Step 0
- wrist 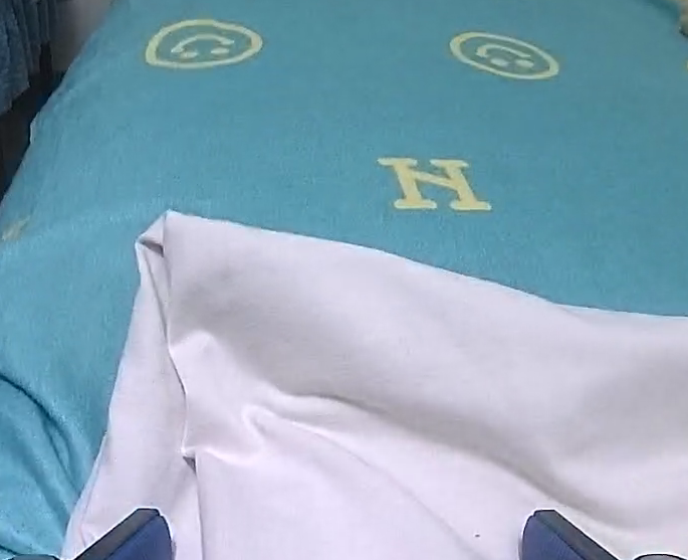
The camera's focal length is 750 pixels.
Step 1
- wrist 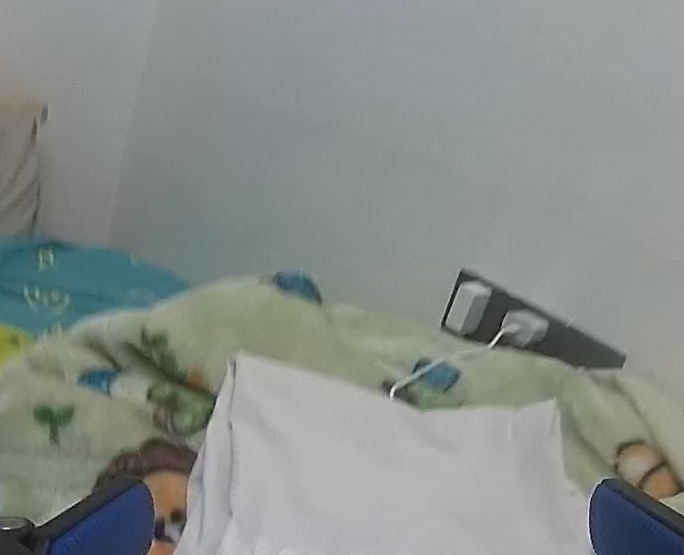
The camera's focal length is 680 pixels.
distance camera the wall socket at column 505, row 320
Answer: 33.0 in or so.
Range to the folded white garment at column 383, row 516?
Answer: I'd say 16.8 in.
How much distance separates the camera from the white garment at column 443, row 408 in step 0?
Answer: Close to 6.4 in.
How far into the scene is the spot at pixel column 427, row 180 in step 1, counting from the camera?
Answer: Close to 37.6 in.
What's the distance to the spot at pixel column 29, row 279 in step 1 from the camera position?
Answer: The depth is 42.0 in.
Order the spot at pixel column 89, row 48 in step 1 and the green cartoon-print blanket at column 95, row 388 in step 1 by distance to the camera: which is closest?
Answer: The nearer one is the green cartoon-print blanket at column 95, row 388 in step 1.
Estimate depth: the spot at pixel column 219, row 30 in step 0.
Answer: 18.8 in from the camera.
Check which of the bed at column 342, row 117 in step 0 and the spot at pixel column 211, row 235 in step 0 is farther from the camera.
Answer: I think the bed at column 342, row 117 in step 0.
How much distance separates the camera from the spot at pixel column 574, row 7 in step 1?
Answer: Close to 30.9 in.
